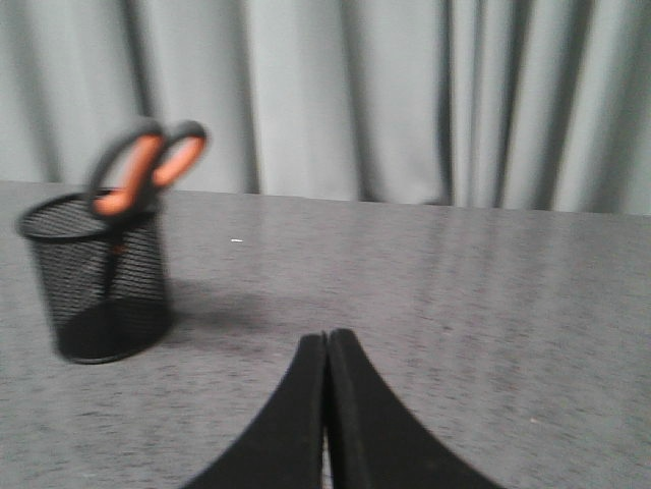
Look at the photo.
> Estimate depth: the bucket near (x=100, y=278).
The bucket near (x=100, y=278) sits about 315 mm away.
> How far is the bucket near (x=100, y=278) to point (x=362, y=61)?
Just about 413 mm.
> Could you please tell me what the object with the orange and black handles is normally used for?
Cutting things such as paper.
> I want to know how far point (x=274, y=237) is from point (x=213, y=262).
My estimate is 75 mm.
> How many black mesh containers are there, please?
Just one.
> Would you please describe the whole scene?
A black mesh cup stands on the left of a grey speckled surface, holding a tool with black and orange loop handles. Pale grey curtains hang in the background. A dark, pointed gripper reaches in from the bottom of the view.
